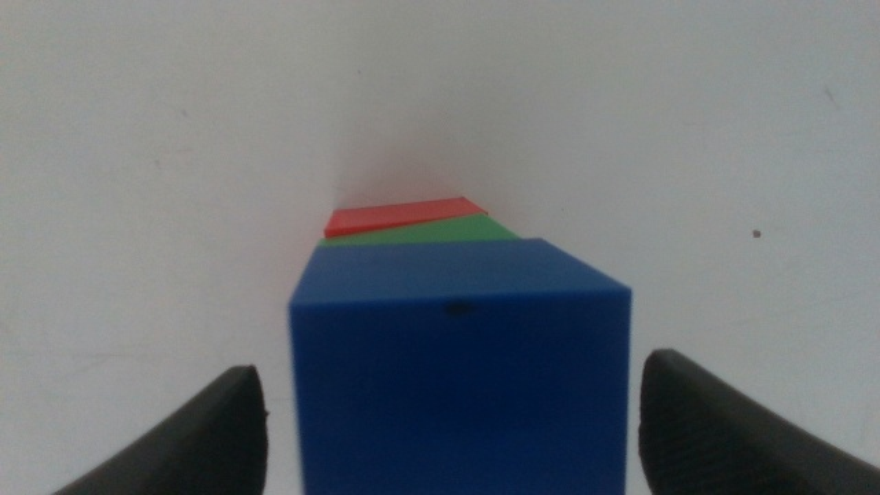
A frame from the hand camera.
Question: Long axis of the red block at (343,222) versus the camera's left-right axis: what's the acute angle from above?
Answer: 7°.

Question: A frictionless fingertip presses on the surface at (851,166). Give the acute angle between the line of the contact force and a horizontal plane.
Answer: 90°.

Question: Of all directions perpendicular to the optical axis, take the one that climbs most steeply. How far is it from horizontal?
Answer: 12°.

